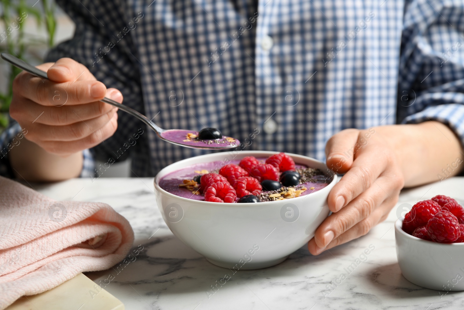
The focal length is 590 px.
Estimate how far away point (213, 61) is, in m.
0.612
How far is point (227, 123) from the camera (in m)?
0.642
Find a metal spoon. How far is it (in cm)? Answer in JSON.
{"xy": [161, 132], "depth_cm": 44.5}
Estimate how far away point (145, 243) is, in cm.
42.6
